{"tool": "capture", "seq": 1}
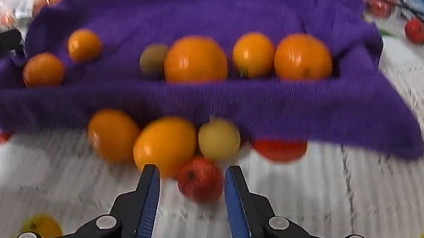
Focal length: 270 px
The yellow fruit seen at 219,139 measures 24 mm across.
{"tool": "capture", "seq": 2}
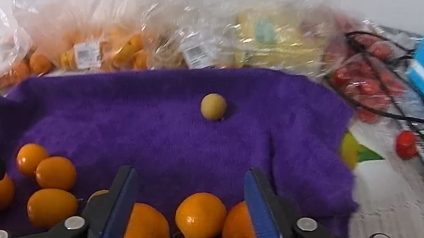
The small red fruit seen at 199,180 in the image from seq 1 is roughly 24 mm across.
